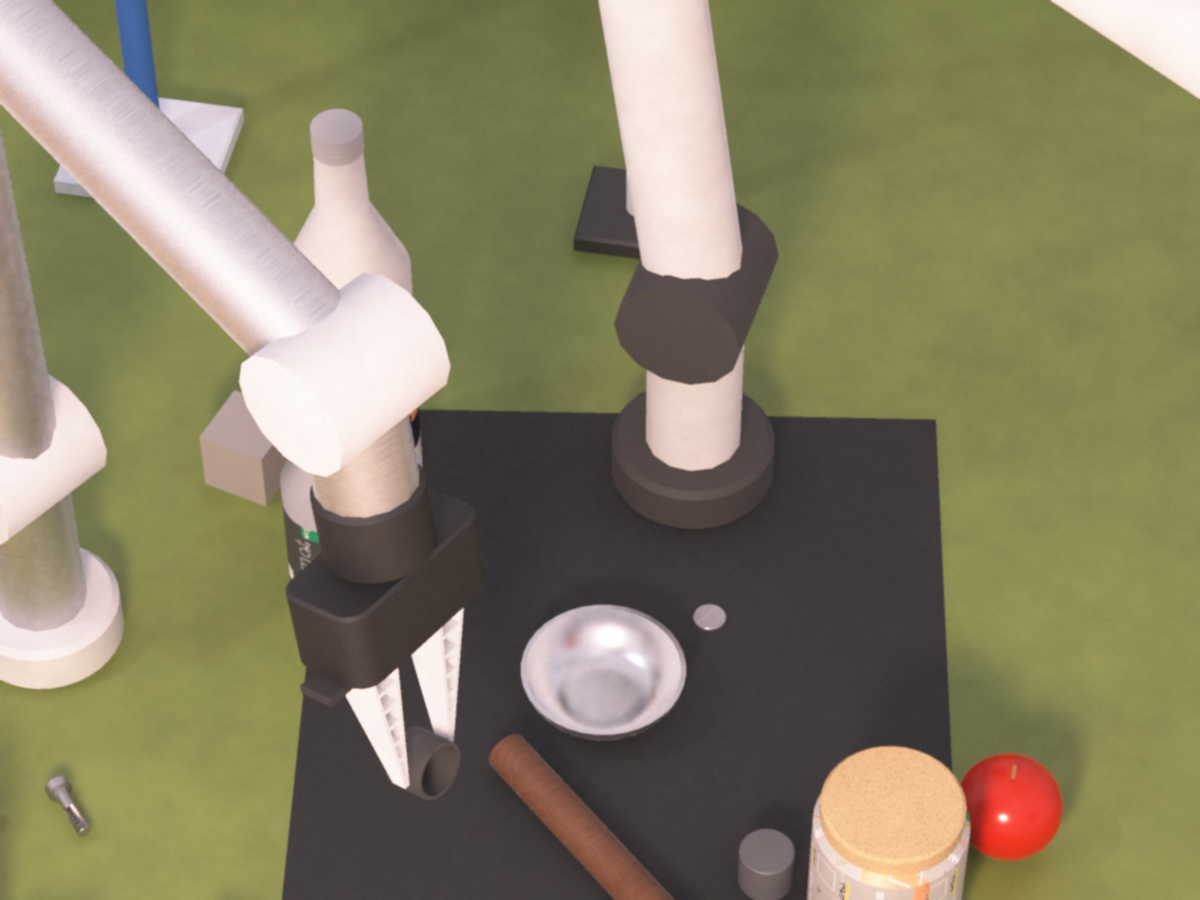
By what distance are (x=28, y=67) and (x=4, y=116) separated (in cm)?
76.0

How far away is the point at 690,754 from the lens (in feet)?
7.001

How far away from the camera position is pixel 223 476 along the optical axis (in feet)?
7.426

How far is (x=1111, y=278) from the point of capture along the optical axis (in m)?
2.399

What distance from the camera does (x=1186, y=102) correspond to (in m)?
2.513

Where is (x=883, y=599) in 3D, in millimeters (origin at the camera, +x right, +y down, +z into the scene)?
(175, 92, 2213)

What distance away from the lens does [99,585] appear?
217.7 cm

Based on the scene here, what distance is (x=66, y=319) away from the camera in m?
2.375

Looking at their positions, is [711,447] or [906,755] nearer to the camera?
[906,755]

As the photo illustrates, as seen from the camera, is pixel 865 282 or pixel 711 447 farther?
pixel 865 282

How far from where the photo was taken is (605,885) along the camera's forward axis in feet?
6.738

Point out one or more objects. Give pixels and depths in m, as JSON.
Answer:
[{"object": "bolt", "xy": [62, 795], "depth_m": 2.101}, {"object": "jar", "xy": [889, 829], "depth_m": 1.972}]

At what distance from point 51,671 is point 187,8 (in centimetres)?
62.2

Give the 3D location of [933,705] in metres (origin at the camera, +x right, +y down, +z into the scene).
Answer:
(0.200, 0.153, 2.158)

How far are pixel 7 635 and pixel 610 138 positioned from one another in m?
0.594

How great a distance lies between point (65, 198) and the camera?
2451 millimetres

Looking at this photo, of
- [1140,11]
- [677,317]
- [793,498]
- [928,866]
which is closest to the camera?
[1140,11]

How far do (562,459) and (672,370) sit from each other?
16.0 cm
